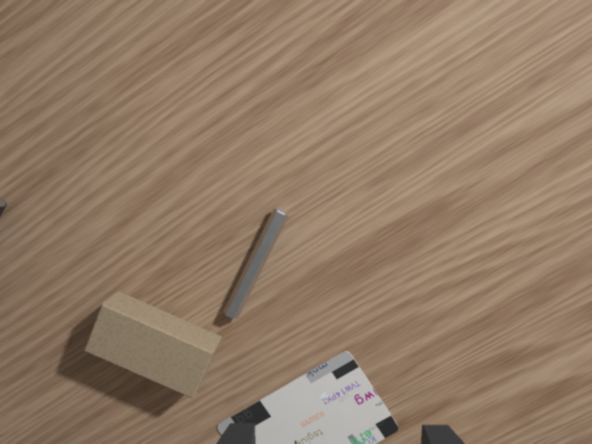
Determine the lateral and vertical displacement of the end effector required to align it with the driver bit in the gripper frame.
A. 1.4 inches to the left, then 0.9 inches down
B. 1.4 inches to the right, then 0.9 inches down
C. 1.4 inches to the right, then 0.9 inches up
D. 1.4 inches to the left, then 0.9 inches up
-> D
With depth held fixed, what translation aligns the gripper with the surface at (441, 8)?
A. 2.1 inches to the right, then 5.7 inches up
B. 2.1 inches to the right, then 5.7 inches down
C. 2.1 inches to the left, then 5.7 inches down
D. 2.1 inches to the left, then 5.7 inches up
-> A
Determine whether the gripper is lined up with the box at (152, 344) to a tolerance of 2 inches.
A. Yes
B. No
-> B
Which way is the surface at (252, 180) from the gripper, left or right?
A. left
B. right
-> A
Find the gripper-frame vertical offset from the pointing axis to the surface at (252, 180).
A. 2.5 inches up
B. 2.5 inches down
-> A
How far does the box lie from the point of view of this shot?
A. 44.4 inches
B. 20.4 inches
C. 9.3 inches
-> C
